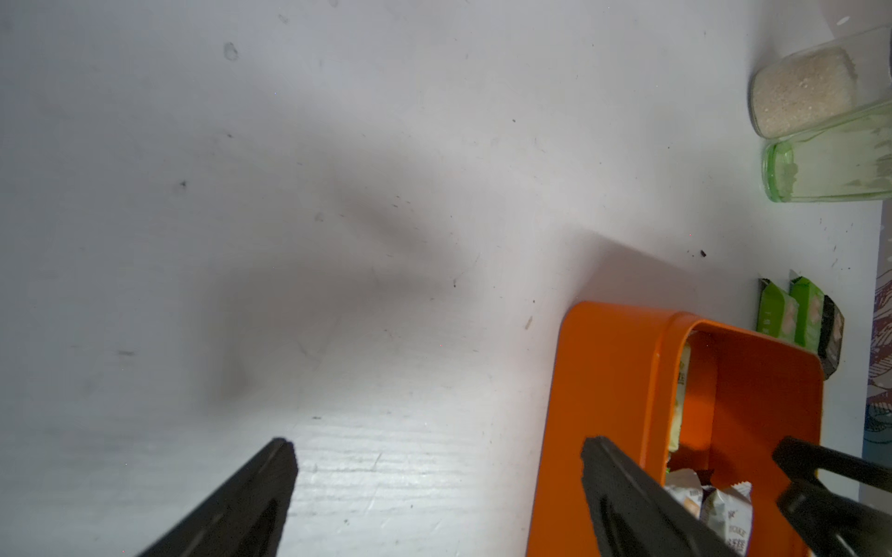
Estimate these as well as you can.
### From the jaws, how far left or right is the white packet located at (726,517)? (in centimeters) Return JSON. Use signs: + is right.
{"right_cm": 19}

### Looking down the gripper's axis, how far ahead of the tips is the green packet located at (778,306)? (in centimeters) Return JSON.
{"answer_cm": 18}

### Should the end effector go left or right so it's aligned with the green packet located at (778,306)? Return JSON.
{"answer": "right"}

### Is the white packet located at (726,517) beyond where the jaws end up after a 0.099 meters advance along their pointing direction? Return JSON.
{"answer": false}

